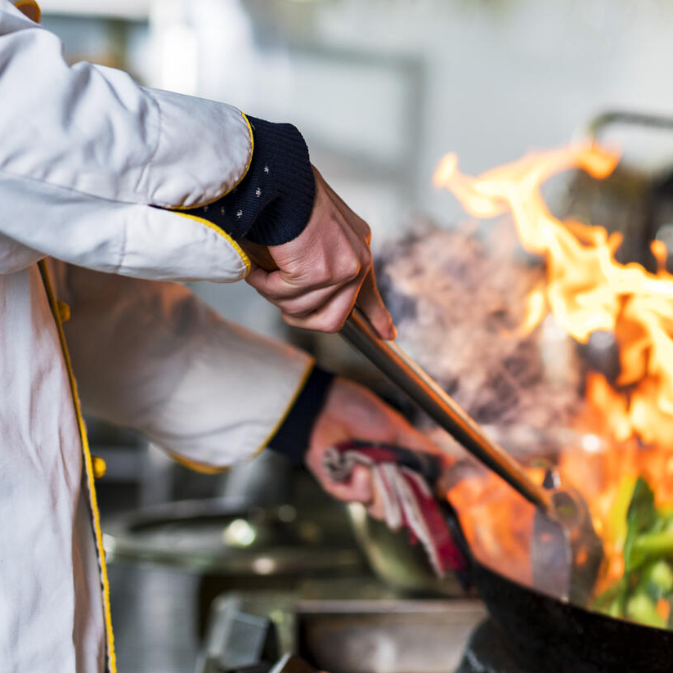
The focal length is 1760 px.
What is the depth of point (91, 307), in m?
1.307
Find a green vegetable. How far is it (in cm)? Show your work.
Pixel: (661, 560)
Endpoints: (644, 479), (670, 628)
Apparent span = √((670 − 644)² + (628 − 479)²) = 151 px
Physical span ≈ 11.1 cm
Depth = focal length × physical span ÷ apparent span = 1760 × 11.1 ÷ 151 = 129.4 cm
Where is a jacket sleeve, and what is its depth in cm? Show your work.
Pixel: (173, 365)
Endpoints: (52, 285), (277, 426)
Apparent span = √((277 − 52)² + (426 − 285)²) = 266 px
Physical span ≈ 20.4 cm
Depth = focal length × physical span ÷ apparent span = 1760 × 20.4 ÷ 266 = 135.0 cm
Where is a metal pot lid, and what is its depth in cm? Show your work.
Pixel: (235, 537)
Endpoints: (105, 532), (354, 545)
Apparent span = √((354 − 105)² + (545 − 532)²) = 249 px
Physical span ≈ 29.9 cm
Depth = focal length × physical span ÷ apparent span = 1760 × 29.9 ÷ 249 = 211.3 cm
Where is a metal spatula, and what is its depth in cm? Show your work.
Pixel: (551, 501)
Endpoints: (352, 312), (594, 583)
Apparent span = √((594 − 352)² + (583 − 312)²) = 363 px
Physical span ≈ 27.1 cm
Depth = focal length × physical span ÷ apparent span = 1760 × 27.1 ÷ 363 = 131.4 cm
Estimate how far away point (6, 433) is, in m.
1.086
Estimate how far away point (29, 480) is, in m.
1.092
